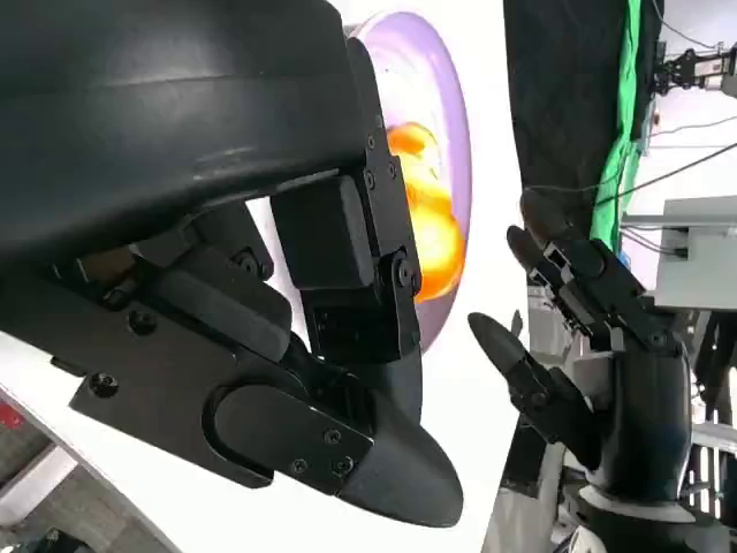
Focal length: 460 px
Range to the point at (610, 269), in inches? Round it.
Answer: 8 in.
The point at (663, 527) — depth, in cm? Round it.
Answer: 18 cm.
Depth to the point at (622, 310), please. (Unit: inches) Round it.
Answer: 8 in.
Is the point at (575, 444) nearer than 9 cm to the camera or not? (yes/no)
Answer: No.
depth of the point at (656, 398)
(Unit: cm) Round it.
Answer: 19 cm.
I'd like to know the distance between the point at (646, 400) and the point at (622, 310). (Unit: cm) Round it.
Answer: 4 cm.
